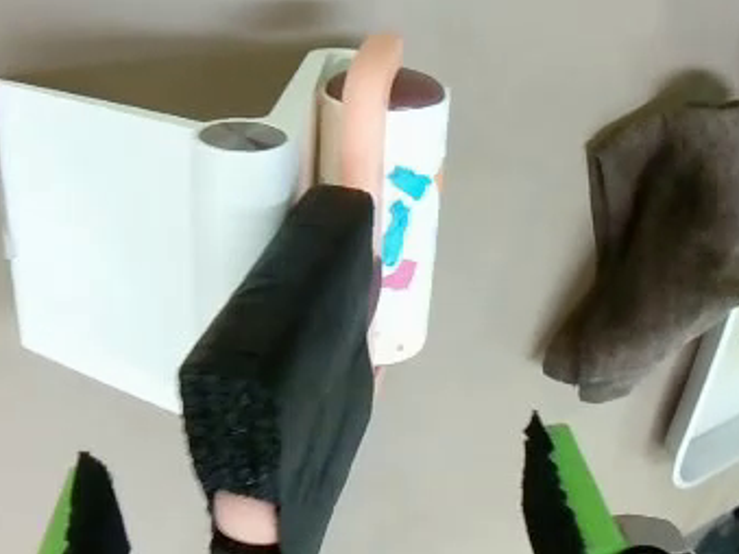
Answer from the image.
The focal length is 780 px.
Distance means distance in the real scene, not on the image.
Let me check the distance from pixel (x=323, y=33) to pixel (x=602, y=22). Pixel (x=323, y=33) and pixel (x=602, y=22) sit about 14.6 centimeters from each other.
From this vantage point, how far off is the white folded plastic stand at (x=125, y=241)? The white folded plastic stand at (x=125, y=241) sits 22.6 centimeters from the camera.
Need depth of pixel (x=465, y=537) from the camera. The image puts pixel (x=465, y=537) at a depth of 49.2 centimeters.
